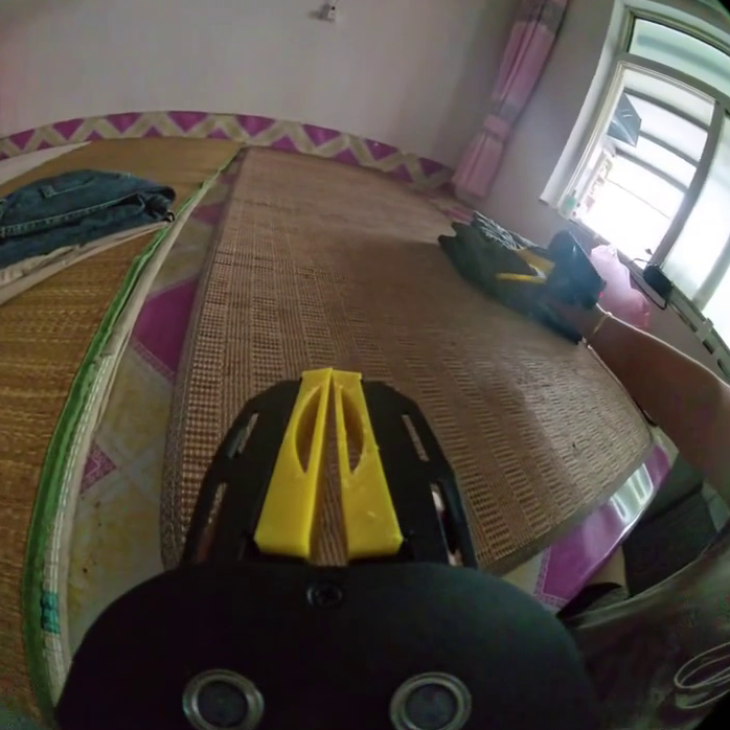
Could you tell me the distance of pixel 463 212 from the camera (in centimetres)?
173.9

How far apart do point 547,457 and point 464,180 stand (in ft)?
7.299

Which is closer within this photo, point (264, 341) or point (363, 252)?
point (264, 341)

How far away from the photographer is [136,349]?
318 mm

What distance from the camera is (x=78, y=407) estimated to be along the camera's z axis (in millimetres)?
217

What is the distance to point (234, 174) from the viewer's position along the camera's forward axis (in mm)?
982

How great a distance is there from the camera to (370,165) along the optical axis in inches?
78.37

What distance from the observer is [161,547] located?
0.184 metres

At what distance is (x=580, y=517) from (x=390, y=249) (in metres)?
0.757

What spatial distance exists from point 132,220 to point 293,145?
184.4 cm

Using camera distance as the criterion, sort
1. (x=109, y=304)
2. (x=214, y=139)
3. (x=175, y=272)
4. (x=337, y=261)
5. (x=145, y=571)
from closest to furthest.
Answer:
1. (x=145, y=571)
2. (x=109, y=304)
3. (x=175, y=272)
4. (x=337, y=261)
5. (x=214, y=139)

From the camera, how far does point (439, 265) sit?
835 mm

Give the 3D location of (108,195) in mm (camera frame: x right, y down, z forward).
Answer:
(-473, -326, 365)

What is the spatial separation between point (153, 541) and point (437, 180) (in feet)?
9.008

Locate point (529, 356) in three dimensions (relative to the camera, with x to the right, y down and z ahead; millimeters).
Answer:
(386, -21, 637)

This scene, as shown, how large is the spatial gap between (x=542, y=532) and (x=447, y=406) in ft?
0.739

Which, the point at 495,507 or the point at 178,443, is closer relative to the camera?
the point at 178,443

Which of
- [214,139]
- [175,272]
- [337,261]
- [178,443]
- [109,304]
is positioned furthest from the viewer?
[214,139]

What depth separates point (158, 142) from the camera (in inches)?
46.34

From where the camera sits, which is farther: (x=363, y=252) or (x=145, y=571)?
(x=363, y=252)

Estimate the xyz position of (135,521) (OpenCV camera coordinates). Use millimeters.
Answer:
(-204, 142, 193)

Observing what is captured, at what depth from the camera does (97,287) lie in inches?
12.82

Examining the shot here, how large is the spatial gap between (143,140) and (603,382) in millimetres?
2556
